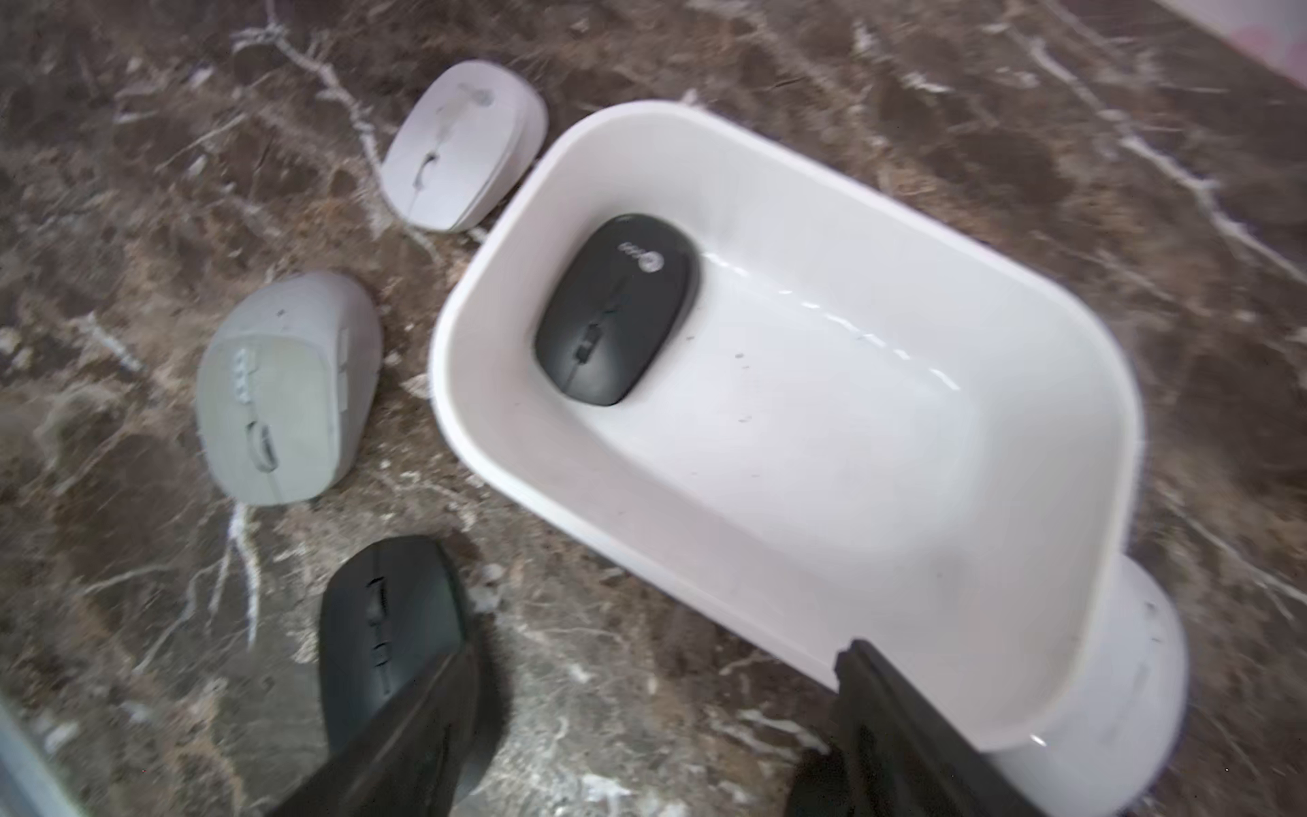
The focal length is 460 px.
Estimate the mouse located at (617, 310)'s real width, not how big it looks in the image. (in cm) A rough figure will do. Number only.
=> 6
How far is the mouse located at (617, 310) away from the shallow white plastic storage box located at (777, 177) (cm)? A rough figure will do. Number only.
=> 9
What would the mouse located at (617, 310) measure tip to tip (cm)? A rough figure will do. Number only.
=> 9
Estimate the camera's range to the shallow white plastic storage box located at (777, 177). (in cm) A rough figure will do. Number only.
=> 20
